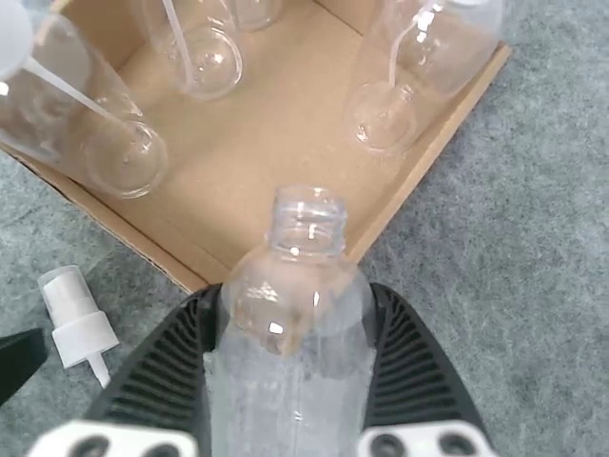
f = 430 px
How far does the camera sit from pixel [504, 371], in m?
Approximately 0.211m.
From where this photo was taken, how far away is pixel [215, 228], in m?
Approximately 0.213m.
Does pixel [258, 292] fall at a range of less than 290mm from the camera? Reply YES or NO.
YES.
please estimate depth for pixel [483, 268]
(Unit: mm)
Approximately 219mm.
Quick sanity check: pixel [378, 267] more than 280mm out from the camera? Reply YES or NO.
NO.
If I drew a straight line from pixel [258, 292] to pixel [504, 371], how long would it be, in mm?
Approximately 152mm.
